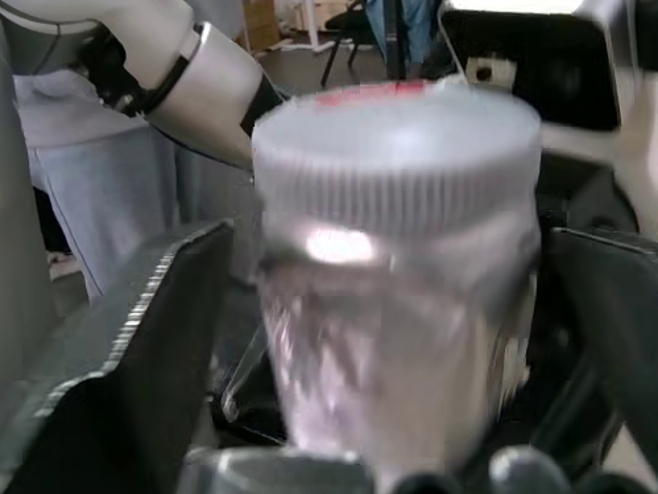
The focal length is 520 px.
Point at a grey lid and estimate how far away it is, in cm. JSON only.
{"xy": [388, 167], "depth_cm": 7.8}
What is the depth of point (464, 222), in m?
0.085
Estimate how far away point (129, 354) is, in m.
0.060
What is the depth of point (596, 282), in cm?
8.6
